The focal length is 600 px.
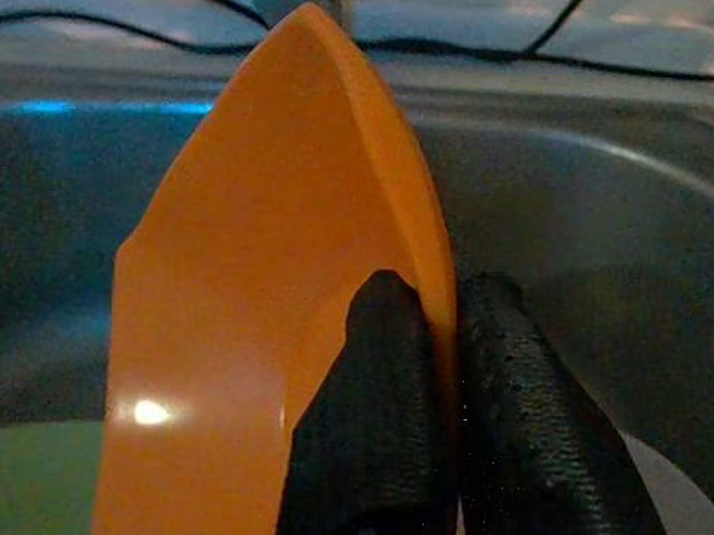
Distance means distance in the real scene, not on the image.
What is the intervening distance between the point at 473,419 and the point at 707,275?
28.8cm

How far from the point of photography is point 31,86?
1.132 ft

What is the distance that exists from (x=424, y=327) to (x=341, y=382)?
0.048 feet

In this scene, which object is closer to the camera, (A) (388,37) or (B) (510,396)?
(B) (510,396)

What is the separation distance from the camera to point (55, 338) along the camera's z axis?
0.395 metres

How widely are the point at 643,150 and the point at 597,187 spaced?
33 mm

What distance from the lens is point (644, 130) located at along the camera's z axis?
0.348 metres

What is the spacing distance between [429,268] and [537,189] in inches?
11.63

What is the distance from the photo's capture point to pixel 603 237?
0.347 meters

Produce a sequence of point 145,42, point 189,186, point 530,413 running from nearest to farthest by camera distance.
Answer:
point 530,413 → point 189,186 → point 145,42

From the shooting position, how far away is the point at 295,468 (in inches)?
2.52

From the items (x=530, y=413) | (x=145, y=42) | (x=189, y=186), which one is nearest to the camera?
(x=530, y=413)

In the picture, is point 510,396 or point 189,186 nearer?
point 510,396

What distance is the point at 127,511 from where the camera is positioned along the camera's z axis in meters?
0.215

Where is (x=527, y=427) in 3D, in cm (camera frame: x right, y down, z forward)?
(1.8, 1.7, 6.2)

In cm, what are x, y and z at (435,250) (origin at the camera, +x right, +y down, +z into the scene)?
(1.1, -0.2, 8.4)

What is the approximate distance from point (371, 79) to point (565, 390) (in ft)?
0.220

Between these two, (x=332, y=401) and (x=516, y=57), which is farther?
(x=516, y=57)

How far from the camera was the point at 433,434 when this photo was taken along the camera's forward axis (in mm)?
61

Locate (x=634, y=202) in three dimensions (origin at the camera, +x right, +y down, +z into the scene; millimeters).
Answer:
(160, -37, 332)

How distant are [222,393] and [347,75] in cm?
14.2

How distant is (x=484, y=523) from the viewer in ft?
0.209

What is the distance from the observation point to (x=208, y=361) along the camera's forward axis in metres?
0.223
